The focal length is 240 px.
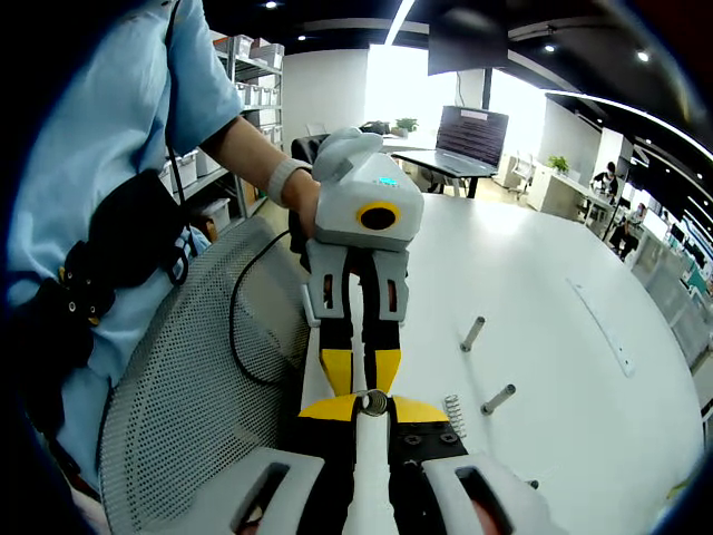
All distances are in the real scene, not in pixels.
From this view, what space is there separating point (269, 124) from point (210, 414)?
3.895 metres

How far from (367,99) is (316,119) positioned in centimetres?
95.5

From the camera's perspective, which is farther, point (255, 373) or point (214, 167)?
point (214, 167)

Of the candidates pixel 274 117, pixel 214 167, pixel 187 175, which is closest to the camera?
pixel 187 175

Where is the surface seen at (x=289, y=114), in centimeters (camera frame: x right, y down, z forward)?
(-141.2, -306.2, 327.2)

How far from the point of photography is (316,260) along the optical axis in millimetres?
173

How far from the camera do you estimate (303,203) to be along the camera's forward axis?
21.2cm

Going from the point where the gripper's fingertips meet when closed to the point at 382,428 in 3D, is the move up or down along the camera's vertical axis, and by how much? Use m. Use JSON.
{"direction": "down", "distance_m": 0.089}

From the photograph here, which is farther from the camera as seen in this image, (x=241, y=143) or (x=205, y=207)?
(x=205, y=207)

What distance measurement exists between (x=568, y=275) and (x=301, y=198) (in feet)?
2.037

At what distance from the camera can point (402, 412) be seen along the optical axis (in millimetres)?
90

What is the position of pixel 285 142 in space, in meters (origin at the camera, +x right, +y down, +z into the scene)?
(-1.511, -2.628, 3.605)

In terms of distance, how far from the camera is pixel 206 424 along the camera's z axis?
0.497 feet

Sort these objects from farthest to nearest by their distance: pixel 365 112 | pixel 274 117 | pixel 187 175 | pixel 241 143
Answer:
pixel 365 112 → pixel 274 117 → pixel 187 175 → pixel 241 143

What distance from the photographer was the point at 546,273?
439 millimetres

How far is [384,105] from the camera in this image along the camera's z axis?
3.243m

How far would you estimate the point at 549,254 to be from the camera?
0.510 meters

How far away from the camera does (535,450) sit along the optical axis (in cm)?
17.3

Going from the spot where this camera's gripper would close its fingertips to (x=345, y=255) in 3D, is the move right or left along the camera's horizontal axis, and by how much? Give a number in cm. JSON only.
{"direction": "left", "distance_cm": 2.1}

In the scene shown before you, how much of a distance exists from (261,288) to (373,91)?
436.0cm

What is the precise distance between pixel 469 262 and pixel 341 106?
419.9 cm

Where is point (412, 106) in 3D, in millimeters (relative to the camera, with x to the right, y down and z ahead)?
(780, -3083, 3192)

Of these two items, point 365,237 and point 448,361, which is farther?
point 448,361

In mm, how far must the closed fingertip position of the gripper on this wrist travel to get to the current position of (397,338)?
52

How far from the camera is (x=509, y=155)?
3.203 m

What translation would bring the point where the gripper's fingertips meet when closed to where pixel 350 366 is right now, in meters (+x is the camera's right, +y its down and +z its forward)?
(-0.016, -0.006, 0.029)

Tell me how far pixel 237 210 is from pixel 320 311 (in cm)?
240.7
